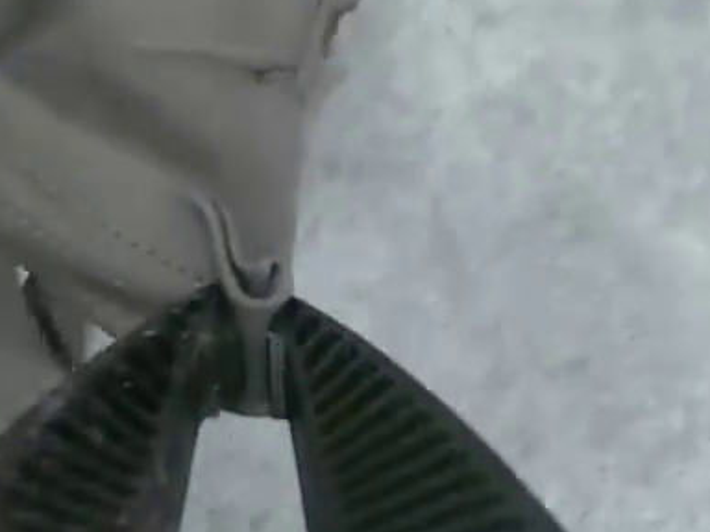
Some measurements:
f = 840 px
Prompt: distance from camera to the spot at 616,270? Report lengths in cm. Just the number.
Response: 27.7

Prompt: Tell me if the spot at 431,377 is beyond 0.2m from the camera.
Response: yes

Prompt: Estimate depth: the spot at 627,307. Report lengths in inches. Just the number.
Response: 11.1

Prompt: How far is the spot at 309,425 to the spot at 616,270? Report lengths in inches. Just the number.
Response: 7.6

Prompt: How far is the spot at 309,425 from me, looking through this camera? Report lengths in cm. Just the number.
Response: 10.8

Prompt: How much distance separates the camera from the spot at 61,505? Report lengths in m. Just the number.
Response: 0.089

